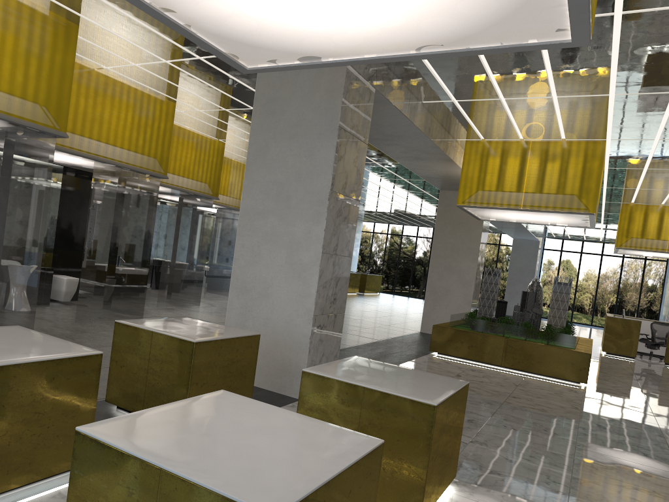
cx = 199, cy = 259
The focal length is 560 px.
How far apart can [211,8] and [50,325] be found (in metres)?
9.37

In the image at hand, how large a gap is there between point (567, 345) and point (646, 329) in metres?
13.6

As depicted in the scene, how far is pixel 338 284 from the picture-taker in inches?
374

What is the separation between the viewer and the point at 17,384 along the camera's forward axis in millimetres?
4437

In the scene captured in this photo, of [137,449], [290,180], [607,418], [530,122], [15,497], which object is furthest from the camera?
[530,122]

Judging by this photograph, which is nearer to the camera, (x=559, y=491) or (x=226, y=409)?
(x=226, y=409)

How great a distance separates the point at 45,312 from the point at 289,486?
1226 centimetres

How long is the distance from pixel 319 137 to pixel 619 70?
4.97m

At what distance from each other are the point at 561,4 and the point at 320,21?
5.35 feet

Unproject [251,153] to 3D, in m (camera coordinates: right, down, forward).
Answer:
(0.91, -1.83, 9.64)

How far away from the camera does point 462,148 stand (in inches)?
622

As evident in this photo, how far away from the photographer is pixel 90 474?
3066 millimetres

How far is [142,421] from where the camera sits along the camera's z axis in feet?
11.1

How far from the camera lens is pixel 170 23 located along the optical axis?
15.8 feet

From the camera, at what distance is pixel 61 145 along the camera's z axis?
12113mm

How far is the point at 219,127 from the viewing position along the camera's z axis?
56.9ft

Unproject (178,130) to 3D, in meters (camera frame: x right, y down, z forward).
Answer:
(-0.65, -4.10, 17.71)

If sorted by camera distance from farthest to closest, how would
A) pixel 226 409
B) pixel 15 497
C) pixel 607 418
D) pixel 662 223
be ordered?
pixel 662 223
pixel 607 418
pixel 15 497
pixel 226 409

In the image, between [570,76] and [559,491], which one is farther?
[570,76]

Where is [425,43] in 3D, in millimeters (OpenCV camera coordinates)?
(1877, -1783, 4603)

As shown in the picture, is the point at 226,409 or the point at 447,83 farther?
the point at 447,83

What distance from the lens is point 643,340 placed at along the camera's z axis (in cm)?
2225

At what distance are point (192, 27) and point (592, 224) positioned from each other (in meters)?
14.7
